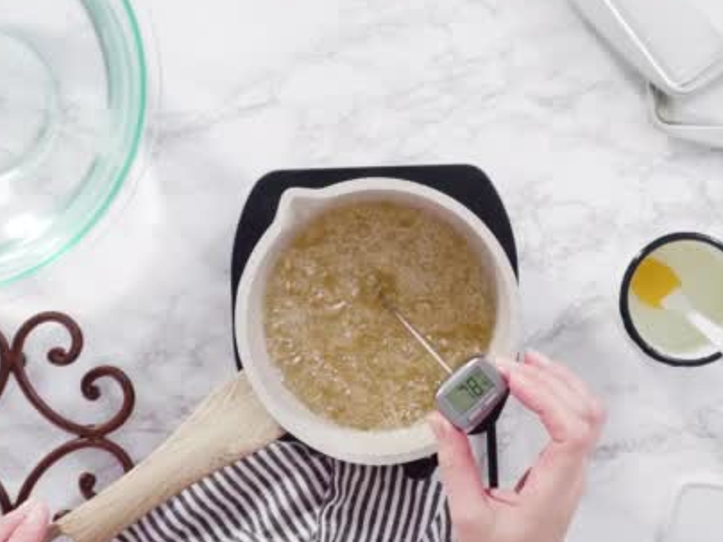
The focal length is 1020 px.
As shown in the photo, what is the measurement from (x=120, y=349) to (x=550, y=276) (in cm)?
40

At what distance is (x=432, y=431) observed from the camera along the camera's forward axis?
2.57ft

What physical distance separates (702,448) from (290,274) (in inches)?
16.5

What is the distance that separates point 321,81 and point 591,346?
0.34 metres

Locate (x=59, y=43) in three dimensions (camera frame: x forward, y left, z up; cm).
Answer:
(92, 27, 20)

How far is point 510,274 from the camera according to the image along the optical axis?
77 cm

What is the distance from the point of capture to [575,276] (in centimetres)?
93

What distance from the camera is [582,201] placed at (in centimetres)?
93

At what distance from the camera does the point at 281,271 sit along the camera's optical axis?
84 centimetres

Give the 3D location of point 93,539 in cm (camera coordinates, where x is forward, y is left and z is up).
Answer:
(84, 21, -22)

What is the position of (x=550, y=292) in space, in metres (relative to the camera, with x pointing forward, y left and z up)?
(0.93, -0.17, -0.02)

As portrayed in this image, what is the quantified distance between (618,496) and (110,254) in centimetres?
52

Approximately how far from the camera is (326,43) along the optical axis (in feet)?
3.04

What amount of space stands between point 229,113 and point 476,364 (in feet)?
1.16

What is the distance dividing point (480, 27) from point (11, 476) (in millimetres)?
589

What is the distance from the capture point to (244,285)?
2.58 feet

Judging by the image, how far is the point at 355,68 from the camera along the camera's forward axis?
93cm

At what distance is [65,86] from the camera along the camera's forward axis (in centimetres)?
92
